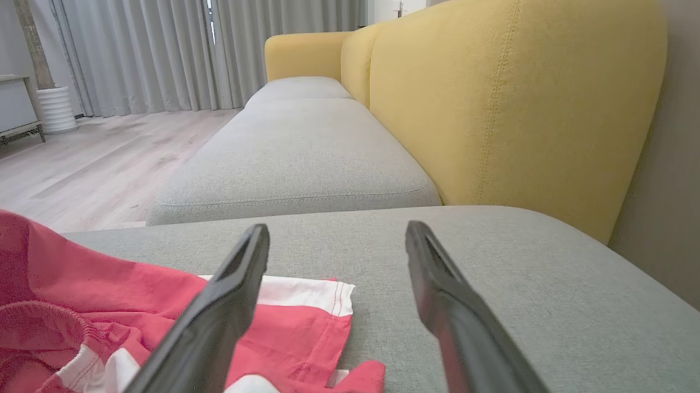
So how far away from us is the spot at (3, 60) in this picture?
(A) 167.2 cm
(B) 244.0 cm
(B)
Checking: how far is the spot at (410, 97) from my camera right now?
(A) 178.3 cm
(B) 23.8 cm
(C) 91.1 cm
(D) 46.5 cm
(C)
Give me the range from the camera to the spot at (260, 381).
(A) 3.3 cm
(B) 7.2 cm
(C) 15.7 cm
(C)
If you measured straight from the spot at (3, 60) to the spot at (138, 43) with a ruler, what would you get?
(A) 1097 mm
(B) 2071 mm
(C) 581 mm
(A)
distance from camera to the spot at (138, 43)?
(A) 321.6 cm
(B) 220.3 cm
(A)
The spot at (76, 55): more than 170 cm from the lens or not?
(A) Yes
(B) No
(A)
